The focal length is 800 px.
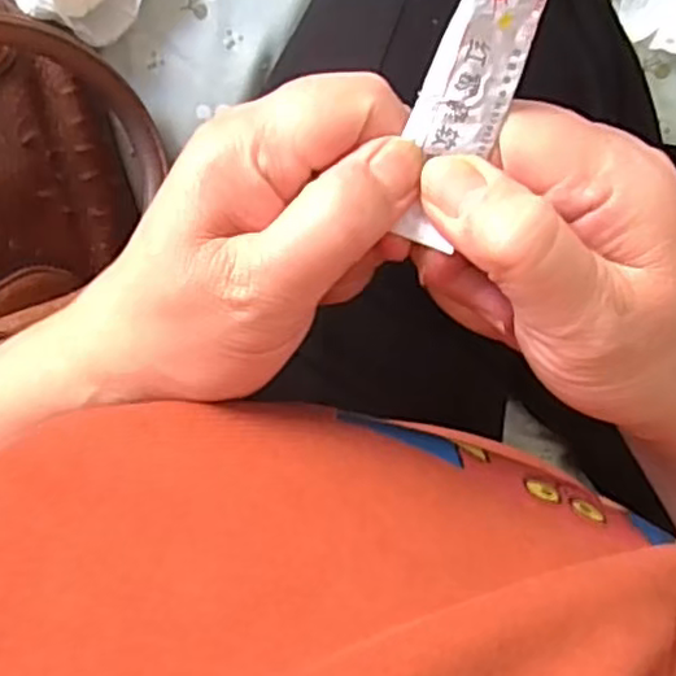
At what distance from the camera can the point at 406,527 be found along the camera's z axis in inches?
8.23

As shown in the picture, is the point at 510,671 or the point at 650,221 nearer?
the point at 510,671

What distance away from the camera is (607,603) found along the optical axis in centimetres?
18.9

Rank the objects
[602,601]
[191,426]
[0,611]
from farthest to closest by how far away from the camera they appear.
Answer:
[191,426]
[602,601]
[0,611]

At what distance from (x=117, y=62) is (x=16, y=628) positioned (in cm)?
35.9

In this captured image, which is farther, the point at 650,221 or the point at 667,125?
the point at 667,125

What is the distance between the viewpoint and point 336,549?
196 millimetres

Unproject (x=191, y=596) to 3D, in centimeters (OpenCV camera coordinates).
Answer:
(-3.2, 5.4, 17.8)

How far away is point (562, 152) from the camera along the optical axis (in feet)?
0.66

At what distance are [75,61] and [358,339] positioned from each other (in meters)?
0.21

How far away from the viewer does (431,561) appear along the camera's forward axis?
20.3cm

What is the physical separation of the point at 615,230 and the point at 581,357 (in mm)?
33

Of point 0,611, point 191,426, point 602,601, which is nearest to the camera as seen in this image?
point 0,611

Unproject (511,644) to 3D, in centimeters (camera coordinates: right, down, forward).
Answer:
(3.4, 6.0, 17.3)

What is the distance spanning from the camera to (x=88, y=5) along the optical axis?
40.9 centimetres

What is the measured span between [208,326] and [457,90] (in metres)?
0.09

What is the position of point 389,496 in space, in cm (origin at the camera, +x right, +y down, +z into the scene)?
(1.3, 4.0, 21.6)

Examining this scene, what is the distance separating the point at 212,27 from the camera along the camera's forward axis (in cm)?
43.9

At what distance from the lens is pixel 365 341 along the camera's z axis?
38.4 cm

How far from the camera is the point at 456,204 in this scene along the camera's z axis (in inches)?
7.99

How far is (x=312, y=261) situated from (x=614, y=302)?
0.07m

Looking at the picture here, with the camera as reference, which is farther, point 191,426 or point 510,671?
point 191,426

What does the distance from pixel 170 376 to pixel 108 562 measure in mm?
52
